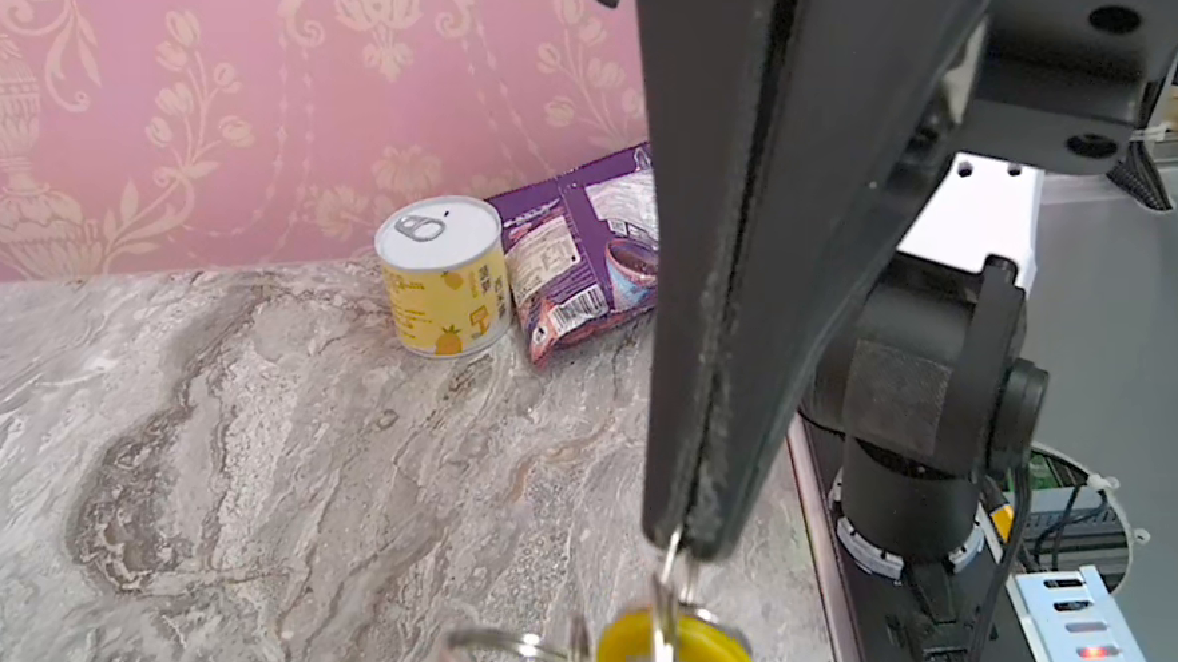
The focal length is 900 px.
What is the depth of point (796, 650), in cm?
39.3
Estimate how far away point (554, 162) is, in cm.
68.9
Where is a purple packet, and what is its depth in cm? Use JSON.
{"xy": [583, 253], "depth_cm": 57.3}
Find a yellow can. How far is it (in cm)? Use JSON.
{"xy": [440, 280], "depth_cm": 52.6}
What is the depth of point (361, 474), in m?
0.481
